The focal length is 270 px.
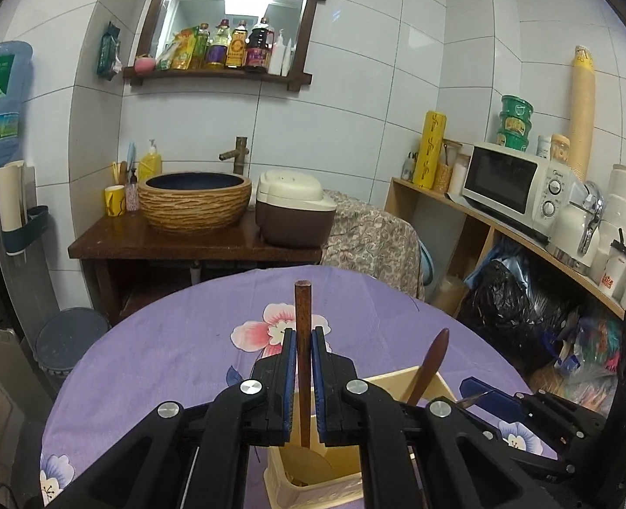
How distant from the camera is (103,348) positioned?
0.294 metres

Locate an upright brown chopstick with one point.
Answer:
(303, 323)

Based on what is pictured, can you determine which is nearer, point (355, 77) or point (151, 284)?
point (151, 284)

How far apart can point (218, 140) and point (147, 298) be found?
0.674m

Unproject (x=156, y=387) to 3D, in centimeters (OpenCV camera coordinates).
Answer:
(-20.3, 17.0, 27.2)

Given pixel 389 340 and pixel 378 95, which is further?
pixel 378 95

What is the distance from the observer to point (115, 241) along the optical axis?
0.621m

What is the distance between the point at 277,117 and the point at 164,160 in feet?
1.632

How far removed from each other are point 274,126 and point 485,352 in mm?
1062

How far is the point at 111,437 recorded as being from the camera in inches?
7.28

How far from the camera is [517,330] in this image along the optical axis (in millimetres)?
580

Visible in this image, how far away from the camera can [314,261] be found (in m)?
0.788

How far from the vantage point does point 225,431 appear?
0.182 ft

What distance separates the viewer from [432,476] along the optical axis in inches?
1.78

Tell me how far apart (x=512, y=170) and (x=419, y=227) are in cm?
66.3

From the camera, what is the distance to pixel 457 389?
1.152ft

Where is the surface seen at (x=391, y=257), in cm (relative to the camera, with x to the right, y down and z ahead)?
(26.5, 1.0, 87.5)

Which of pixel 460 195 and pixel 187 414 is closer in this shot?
pixel 187 414
